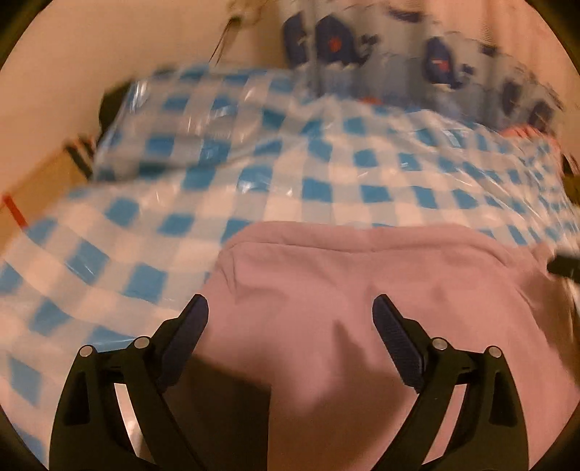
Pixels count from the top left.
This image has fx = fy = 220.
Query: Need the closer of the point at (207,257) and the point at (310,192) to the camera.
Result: The point at (207,257)
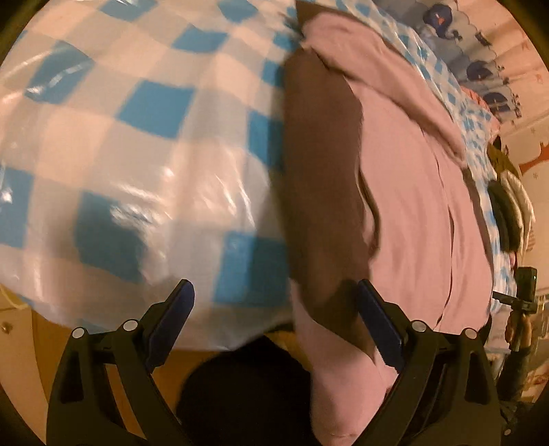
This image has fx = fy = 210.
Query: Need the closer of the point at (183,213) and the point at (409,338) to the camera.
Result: The point at (409,338)
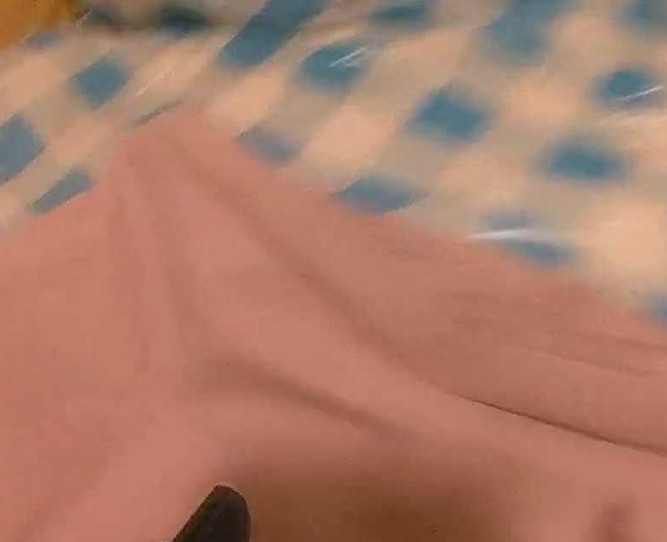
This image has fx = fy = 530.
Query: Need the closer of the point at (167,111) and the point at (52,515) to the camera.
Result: The point at (52,515)
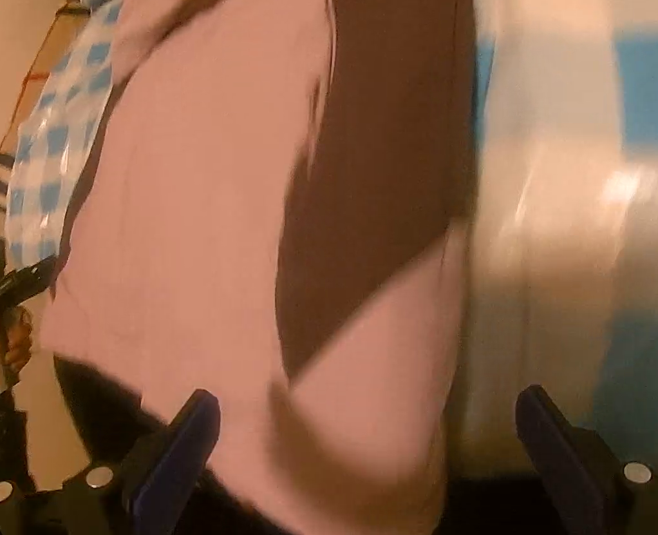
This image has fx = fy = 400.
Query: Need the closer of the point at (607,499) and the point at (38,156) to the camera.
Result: The point at (607,499)
